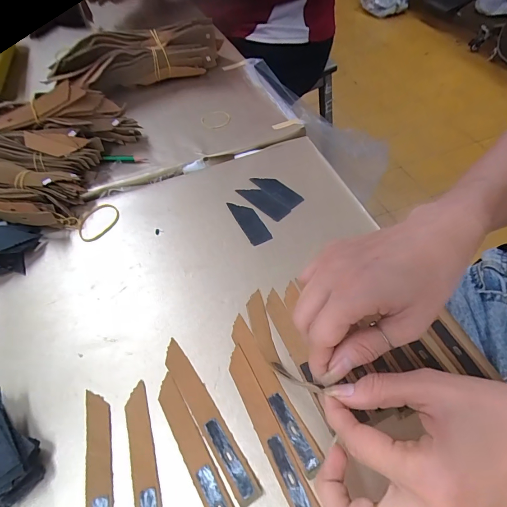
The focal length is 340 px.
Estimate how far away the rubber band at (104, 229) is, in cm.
37.4
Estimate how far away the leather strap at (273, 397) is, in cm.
25.8
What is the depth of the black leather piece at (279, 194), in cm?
38.3
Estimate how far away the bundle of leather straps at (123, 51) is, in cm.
51.7
